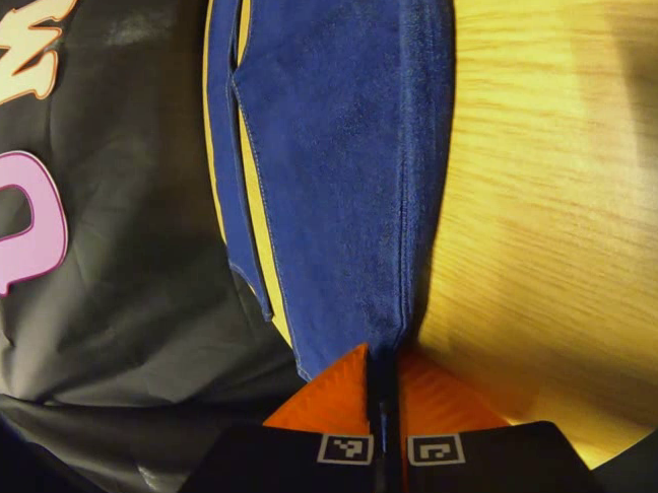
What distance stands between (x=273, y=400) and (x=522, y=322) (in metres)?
0.726

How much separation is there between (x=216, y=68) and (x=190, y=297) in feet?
1.928

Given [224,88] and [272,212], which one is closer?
[272,212]

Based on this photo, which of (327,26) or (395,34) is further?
(327,26)

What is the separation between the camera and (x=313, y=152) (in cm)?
15.0

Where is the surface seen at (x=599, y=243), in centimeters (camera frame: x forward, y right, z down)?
(5.1, 5.6, 0.1)

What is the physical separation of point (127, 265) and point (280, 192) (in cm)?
60.2

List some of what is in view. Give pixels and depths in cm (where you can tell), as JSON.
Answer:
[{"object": "leg cuff", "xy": [351, 340]}, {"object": "yellow wooden table", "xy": [616, 146], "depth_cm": 4.1}]

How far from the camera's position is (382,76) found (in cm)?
9.1

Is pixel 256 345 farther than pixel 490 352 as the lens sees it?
Yes

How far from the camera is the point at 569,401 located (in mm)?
66

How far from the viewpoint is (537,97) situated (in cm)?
5.2

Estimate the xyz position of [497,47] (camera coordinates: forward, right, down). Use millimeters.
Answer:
(55, 38, -54)

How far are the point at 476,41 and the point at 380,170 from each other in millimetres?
59

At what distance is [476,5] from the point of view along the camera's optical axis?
0.054 meters

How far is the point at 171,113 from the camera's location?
584 mm

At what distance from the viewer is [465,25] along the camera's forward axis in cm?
6.0

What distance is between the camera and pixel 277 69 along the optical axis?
0.532 feet
